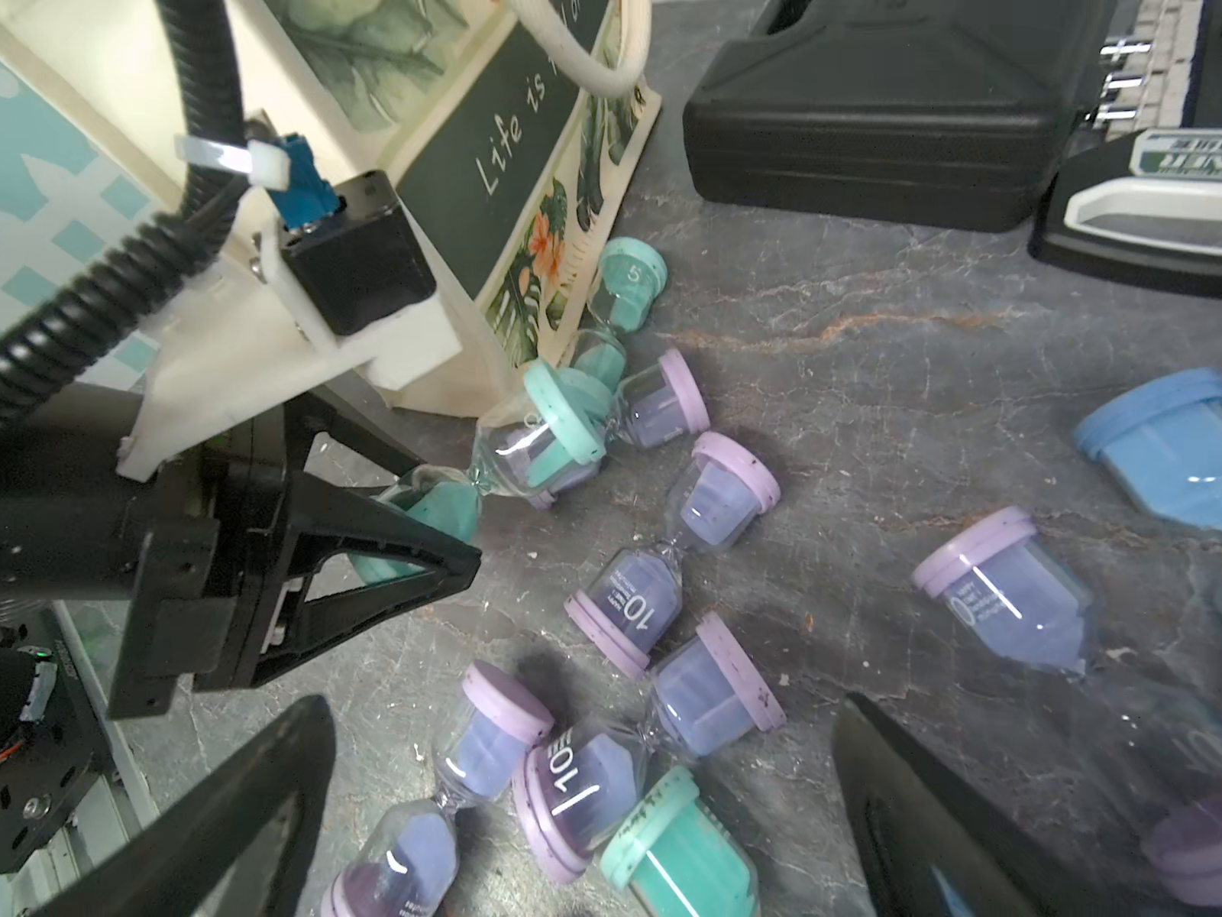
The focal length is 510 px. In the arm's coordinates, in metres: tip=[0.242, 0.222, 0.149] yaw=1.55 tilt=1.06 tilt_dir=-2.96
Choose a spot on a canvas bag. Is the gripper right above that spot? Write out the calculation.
Canvas bag: pixel (467, 159)
Where the gripper would land: (698, 765)
Gap right in the picture ≈ -0.061 m
Gap up in the picture ≈ 0.218 m
Picture right, in the arm's axes = (cos(yaw), sin(yaw)) = (cos(1.55), sin(1.55)) = (0.021, 1.000)
Picture up, in the arm's axes = (-sin(yaw), cos(yaw)) = (-1.000, 0.021)
Move = gap right · picture right + gap up · picture up = -0.061 · (0.021, 1.000) + 0.218 · (-1.000, 0.021) = (-0.219, -0.056) m
Goal = tip + move = (0.242, 0.222) + (-0.219, -0.056) = (0.023, 0.166) m
Distance to move = √((-0.219)² + (-0.056)²) = 0.226 m
Lined up (within 0.02 m)? 0.226 ≥ 0.02, so no
